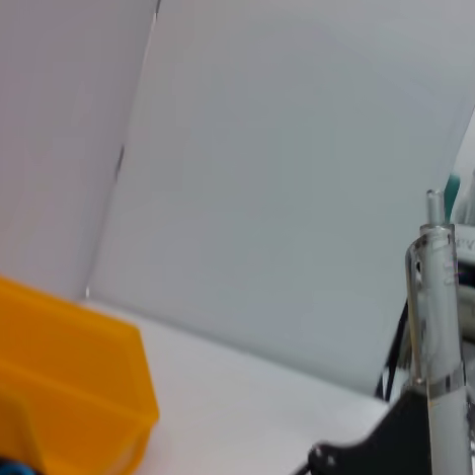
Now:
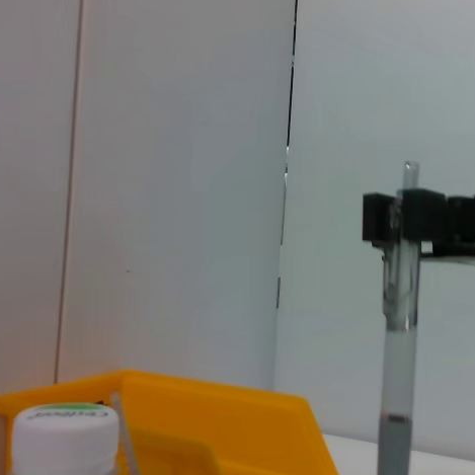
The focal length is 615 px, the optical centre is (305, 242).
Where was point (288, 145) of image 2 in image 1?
out of view
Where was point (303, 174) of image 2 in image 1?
[177, 37]
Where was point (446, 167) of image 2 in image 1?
[333, 77]
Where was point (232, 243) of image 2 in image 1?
[79, 107]
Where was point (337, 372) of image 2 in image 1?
[172, 261]
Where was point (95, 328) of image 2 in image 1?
out of view
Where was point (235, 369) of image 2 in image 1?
[59, 244]
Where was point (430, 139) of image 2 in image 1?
[325, 41]
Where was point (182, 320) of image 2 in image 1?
[4, 192]
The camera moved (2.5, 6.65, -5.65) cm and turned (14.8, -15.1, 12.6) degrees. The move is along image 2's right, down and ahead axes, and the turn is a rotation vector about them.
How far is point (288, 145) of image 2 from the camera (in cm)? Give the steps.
In image 1: out of view, so can't triangulate
Depth: about 88.1 cm
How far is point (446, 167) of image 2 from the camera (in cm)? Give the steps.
In image 1: (333, 77)
Lens distortion: small
Without the rotation = (333, 77) rotated by (-14.8, 15.1, -12.6) degrees = (477, 216)
Parallax in y = 216 - 167 = 49 px
Pixels from centre = 216 - 242 = -26 px
Depth = (focal length * move down - pixels from centre * move ahead) / parallax = (615 * 6.65 - (-26) * (-5.65)) / 49 = (4089.75 - 146.9) / 49 = 3942.85 / 49 = 80.5 cm
